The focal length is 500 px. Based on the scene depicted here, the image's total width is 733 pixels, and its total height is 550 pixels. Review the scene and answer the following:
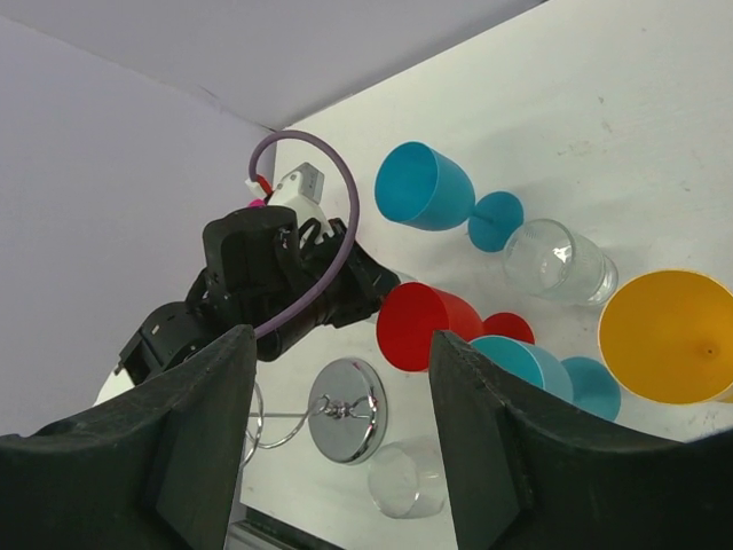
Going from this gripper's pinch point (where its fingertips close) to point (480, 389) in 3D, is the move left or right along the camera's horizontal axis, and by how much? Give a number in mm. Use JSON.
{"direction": "right", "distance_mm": 30}

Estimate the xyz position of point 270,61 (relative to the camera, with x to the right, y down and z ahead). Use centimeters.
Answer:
(-15.1, -33.6, 77.6)

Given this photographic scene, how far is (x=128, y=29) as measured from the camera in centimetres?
70.5

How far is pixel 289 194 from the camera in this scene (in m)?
0.445

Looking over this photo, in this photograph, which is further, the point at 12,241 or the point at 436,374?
the point at 12,241

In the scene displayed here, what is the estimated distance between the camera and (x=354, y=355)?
73.0 cm

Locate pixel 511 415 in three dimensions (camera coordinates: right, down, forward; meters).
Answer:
(0.024, 0.023, 0.082)

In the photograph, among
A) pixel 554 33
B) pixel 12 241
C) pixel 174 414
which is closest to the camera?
pixel 174 414

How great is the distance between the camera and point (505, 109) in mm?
625

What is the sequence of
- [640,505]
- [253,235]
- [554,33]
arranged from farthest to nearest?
1. [554,33]
2. [253,235]
3. [640,505]

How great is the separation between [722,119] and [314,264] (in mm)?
391

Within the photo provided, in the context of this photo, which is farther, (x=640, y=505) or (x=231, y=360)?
(x=231, y=360)

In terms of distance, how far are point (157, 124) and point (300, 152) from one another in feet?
0.832

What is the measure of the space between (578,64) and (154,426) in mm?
621

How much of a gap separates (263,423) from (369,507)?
271 mm

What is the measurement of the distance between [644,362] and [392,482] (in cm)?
21.7

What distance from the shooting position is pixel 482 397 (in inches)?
3.59

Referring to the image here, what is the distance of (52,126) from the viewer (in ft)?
2.341

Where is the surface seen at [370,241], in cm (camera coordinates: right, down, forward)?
(0.6, -5.1, 75.3)

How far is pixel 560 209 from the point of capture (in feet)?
1.804

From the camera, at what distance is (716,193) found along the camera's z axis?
0.449 m

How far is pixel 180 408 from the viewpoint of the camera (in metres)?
0.083

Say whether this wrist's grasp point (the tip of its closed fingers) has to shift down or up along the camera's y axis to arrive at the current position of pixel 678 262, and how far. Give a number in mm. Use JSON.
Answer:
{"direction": "up", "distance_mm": 29}

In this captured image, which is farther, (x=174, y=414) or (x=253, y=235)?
(x=253, y=235)

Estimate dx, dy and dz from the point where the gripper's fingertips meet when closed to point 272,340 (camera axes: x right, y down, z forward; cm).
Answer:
(-6.7, 3.4, 24.2)

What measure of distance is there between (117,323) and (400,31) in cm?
61.0

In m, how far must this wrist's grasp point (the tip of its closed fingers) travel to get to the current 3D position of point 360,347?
0.583
